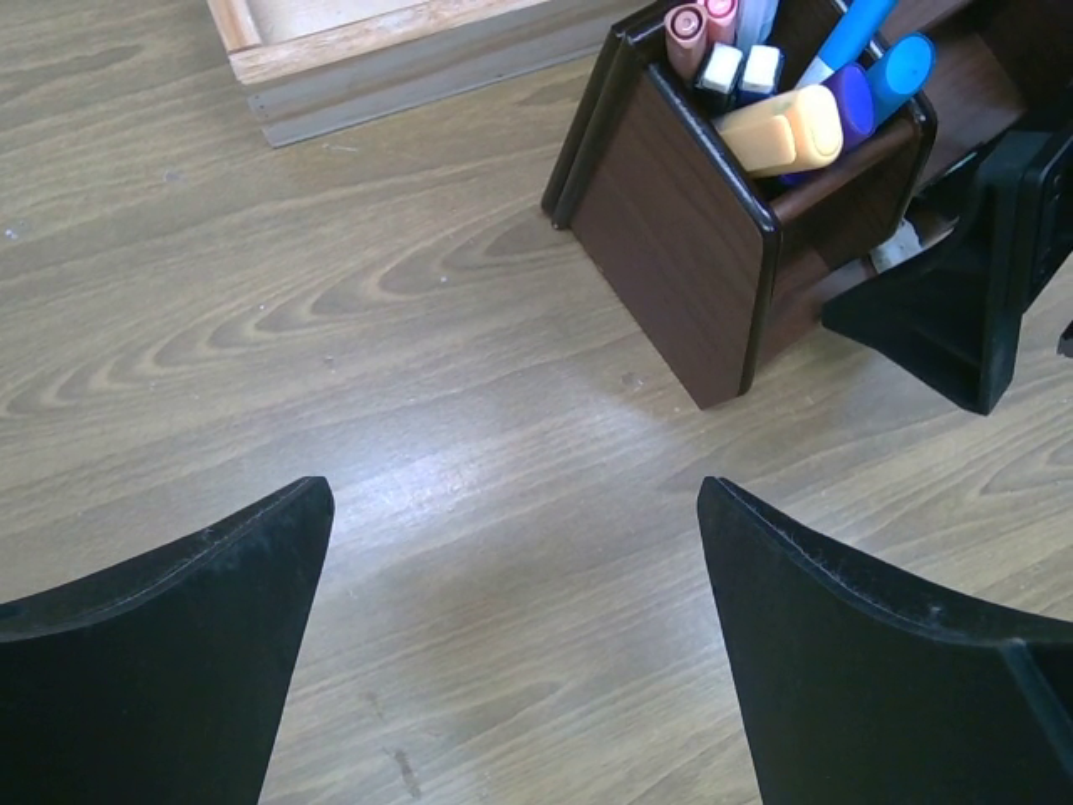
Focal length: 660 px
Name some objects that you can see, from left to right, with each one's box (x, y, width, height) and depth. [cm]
- light wooden tray: [208, 0, 431, 146], 29.4 cm
- dark wooden desk organizer: [543, 0, 530, 408], 24.6 cm
- pink marker: [664, 5, 45, 79], 19.1 cm
- yellow highlighter: [716, 86, 127, 92], 19.4 cm
- purple marker: [783, 62, 94, 124], 20.5 cm
- blue marker: [867, 34, 69, 92], 20.6 cm

